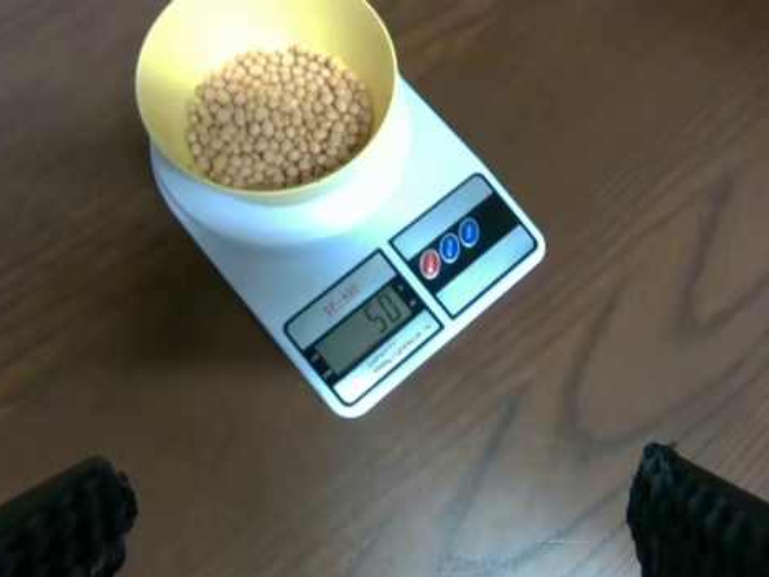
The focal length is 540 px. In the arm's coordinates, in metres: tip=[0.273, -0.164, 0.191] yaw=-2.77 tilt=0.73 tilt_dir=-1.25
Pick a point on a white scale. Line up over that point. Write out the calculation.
White scale: at (366, 281)
Where the gripper would land: (362, 460)
Error right in the image ≈ 0.000 m
Error up in the image ≈ 0.092 m
Image right, in the arm's axes = (cos(yaw), sin(yaw)) = (cos(-2.77), sin(-2.77)) = (-0.932, -0.363)
Image up, in the arm's axes = (-sin(yaw), cos(yaw)) = (0.363, -0.932)
Move = error right × image right + error up × image up = 0.000 × (-0.932, -0.363) + 0.092 × (0.363, -0.932) = (0.033, -0.086) m
Goal = tip + move = (0.273, -0.164) + (0.033, -0.086) = (0.306, -0.250) m
Distance to move = √(0.033² + (-0.086)²) = 0.092 m
Lined up already (within 0.02 m)? 0.092 ≥ 0.02, so no
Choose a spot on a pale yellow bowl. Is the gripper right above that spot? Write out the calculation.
Pale yellow bowl: at (205, 30)
Where the gripper would land: (362, 460)
Error right in the image ≈ -0.086 m
Error up in the image ≈ 0.206 m
Image right, in the arm's axes = (cos(yaw), sin(yaw)) = (cos(-2.77), sin(-2.77)) = (-0.932, -0.363)
Image up, in the arm's axes = (-sin(yaw), cos(yaw)) = (0.363, -0.932)
Move = error right × image right + error up × image up = -0.086 × (-0.932, -0.363) + 0.206 × (0.363, -0.932) = (0.155, -0.161) m
Goal = tip + move = (0.273, -0.164) + (0.155, -0.161) = (0.428, -0.325) m
Distance to move = √(0.155² + (-0.161)²) = 0.223 m
Lined up (within 0.02 m)? 0.223 ≥ 0.02, so no
